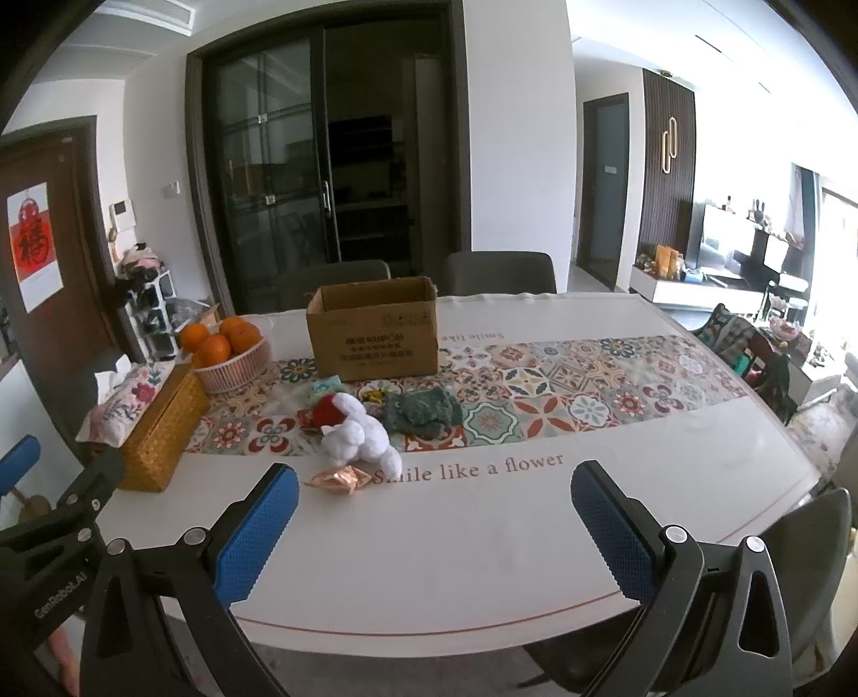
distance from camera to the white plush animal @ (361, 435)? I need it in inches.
16.8 in
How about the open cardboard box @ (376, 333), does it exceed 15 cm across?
yes
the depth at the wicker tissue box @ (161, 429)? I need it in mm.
411 mm
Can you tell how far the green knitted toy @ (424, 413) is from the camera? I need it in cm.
50.5 cm
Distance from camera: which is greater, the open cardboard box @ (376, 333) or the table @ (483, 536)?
the open cardboard box
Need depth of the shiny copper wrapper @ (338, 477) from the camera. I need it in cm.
38.7 cm
